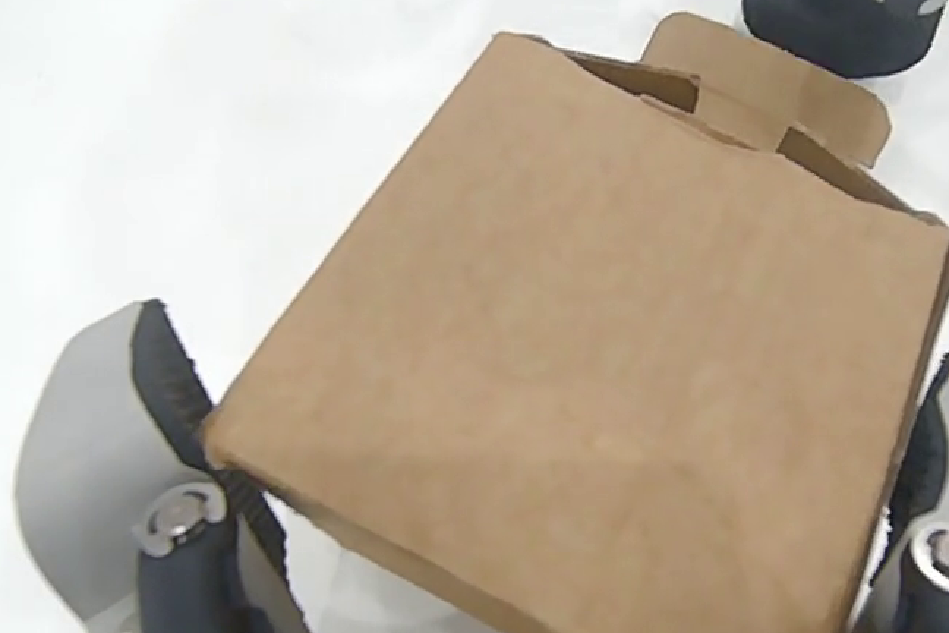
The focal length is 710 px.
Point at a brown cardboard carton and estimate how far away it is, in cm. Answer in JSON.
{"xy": [589, 381], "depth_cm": 9.1}
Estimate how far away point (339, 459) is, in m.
0.084
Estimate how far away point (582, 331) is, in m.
0.094
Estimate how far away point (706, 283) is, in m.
0.099
